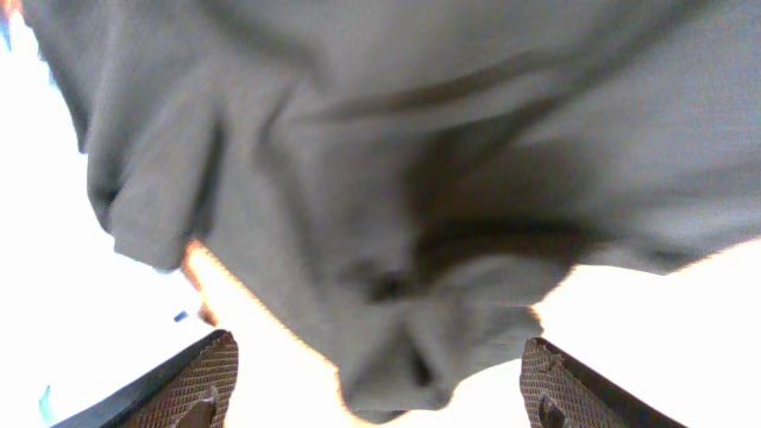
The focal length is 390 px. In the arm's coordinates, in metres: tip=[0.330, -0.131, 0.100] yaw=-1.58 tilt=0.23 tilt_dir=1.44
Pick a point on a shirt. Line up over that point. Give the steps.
Shirt: at (392, 178)
Where the gripper would land: (431, 196)
Error right in the picture ≈ -0.019 m
Error up in the picture ≈ 0.007 m
Picture right, in the arm's axes = (cos(yaw), sin(yaw)) = (cos(-1.58), sin(-1.58)) = (-0.009, -1.000)
Picture up, in the arm's axes = (-sin(yaw), cos(yaw)) = (1.000, -0.009)
Move = error right × picture right + error up × picture up = -0.019 × (-0.009, -1.000) + 0.007 × (1.000, -0.009) = (0.007, 0.019) m
New position = tip + move = (0.330, -0.131) + (0.007, 0.019) = (0.337, -0.112) m
Distance to move = √(0.007² + 0.019²) = 0.02025 m
Lined up before the move (within 0.02 m)? 0.02025 ≥ 0.02, so no
